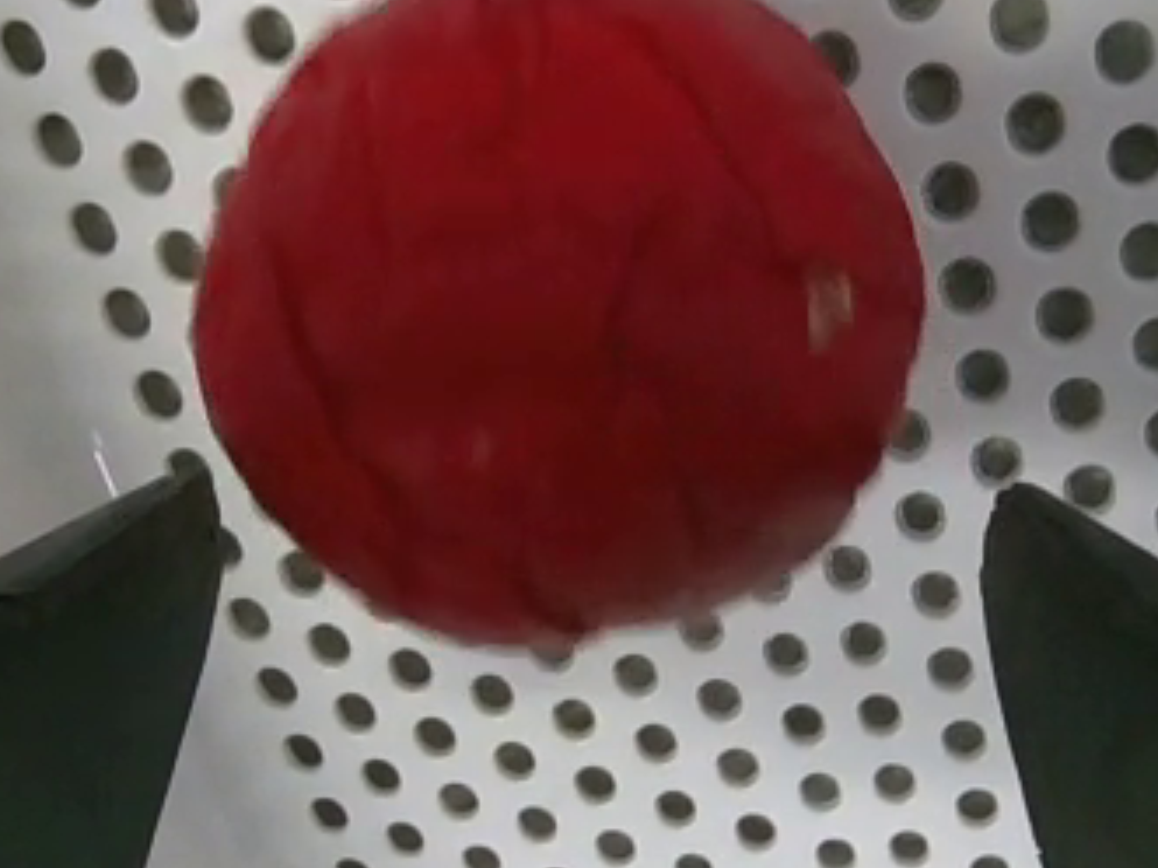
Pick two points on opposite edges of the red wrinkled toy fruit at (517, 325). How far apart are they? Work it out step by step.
True size ≈ 6.8 cm
Edge pixels: (254, 488), (856, 118)
Size in the image = √((856 − 254)² + (488 − 118)²) = 707 px
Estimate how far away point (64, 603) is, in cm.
11.1
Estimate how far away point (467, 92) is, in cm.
12.2
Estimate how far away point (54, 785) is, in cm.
11.0
